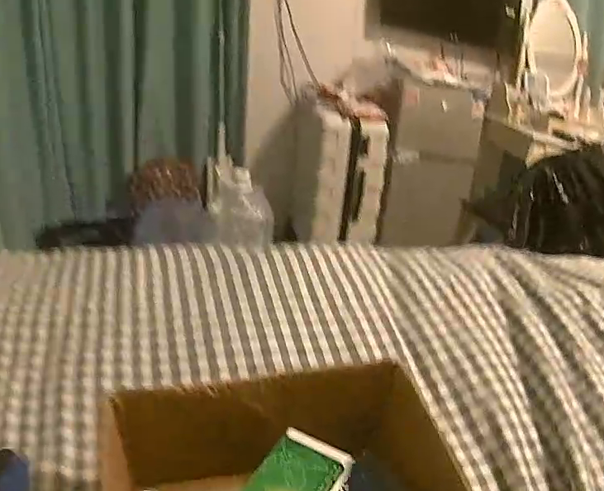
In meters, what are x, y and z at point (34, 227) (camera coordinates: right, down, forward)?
(-1.099, -0.099, 1.904)

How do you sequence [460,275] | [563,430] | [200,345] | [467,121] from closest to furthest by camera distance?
[563,430] → [200,345] → [460,275] → [467,121]

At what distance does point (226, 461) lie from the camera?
14.24 inches

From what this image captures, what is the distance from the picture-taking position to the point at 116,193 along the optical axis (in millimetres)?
2231

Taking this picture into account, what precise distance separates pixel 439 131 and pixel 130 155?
1.327 m

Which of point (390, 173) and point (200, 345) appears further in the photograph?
point (390, 173)

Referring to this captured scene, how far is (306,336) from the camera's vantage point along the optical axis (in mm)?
507

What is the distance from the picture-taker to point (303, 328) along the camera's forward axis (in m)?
0.517

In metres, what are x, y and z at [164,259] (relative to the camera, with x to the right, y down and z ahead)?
(-0.166, 0.015, 0.599)

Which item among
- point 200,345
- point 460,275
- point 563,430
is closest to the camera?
point 563,430

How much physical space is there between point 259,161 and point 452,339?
1813 mm

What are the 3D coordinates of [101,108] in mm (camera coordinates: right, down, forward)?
(-842, -621, 2044)

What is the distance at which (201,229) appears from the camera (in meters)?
1.713

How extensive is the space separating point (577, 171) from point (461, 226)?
527mm

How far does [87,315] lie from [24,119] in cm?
167.3

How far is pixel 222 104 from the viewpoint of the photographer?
2174 mm

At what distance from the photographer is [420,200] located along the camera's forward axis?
198.7 centimetres

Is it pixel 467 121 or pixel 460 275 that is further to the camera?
pixel 467 121

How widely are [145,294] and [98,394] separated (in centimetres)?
15.2

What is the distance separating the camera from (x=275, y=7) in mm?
1987

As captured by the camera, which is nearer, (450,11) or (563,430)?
(563,430)

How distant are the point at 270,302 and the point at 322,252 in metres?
0.120

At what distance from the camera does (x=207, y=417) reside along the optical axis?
0.335 metres
